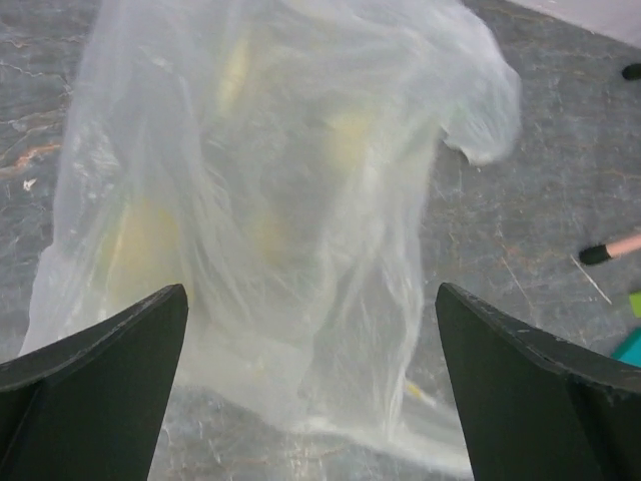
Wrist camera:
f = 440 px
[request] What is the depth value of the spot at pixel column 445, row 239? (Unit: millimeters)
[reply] 424 mm
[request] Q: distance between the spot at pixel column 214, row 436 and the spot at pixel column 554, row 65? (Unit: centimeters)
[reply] 53.1 cm
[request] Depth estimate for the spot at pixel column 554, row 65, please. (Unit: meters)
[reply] 0.504 m
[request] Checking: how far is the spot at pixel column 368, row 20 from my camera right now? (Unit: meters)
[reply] 0.428 m
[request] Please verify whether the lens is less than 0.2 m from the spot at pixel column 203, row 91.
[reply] No
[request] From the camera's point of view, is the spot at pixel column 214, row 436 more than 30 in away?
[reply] No
